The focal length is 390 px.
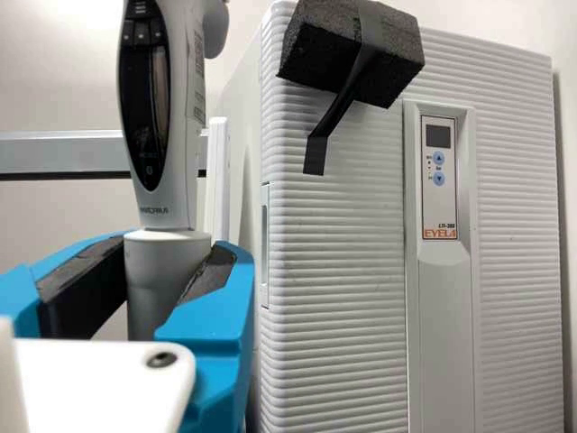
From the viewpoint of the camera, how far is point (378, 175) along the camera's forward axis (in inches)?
14.08

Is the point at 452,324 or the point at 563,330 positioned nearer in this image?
the point at 452,324

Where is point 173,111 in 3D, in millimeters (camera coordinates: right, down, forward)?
(-32, -30, 110)

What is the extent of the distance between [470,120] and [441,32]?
3.53 inches

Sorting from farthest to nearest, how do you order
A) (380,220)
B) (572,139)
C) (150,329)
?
1. (572,139)
2. (380,220)
3. (150,329)

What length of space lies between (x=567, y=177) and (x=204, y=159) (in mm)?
384

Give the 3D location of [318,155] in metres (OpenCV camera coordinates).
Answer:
(0.027, -0.054, 0.342)

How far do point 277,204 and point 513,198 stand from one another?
0.249 m

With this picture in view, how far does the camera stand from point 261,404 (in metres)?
0.352

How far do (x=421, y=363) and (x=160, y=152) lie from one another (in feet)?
1.085

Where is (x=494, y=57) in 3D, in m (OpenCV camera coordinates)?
(0.211, -0.164, 0.409)

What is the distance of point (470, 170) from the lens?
387 millimetres

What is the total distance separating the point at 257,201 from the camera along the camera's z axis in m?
0.380

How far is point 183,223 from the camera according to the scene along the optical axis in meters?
0.119

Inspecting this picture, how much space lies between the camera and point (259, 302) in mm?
364

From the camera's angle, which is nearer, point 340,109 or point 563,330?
point 340,109

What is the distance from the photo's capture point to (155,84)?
10.7 cm

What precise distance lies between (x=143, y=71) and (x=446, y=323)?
1.153 feet

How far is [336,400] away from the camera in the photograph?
34.0 cm

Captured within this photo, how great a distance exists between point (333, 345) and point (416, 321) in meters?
0.082

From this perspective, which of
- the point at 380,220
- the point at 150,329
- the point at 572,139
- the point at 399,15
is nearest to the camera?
the point at 150,329

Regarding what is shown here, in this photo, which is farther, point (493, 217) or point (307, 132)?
point (493, 217)

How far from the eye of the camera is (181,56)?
109 mm
